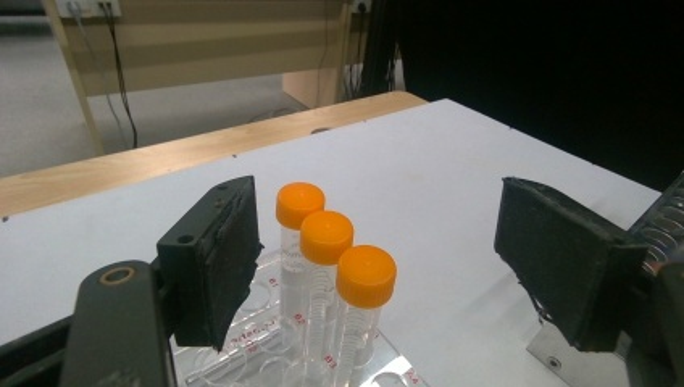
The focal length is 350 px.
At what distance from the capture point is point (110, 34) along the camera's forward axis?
120.0 centimetres

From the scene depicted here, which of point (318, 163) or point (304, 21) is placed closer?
point (318, 163)

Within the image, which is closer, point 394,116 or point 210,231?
point 210,231

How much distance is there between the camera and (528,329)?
249 mm

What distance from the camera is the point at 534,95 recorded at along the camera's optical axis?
1.089 metres

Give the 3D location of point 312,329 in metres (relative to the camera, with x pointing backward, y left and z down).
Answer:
(-0.157, 0.013, 0.061)

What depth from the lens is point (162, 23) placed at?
128.7 cm

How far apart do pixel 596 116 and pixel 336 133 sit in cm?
88.1

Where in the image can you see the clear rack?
(266, 355)

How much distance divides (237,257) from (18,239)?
0.292m

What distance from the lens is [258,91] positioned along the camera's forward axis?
2.395 metres

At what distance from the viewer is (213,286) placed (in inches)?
2.74

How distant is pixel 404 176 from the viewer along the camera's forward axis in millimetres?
398

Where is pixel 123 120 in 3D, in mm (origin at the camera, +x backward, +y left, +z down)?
(-1554, 974, -328)

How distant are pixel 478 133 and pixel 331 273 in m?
0.447

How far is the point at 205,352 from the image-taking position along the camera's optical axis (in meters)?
0.144

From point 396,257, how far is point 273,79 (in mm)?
2529

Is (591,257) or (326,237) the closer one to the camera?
(591,257)
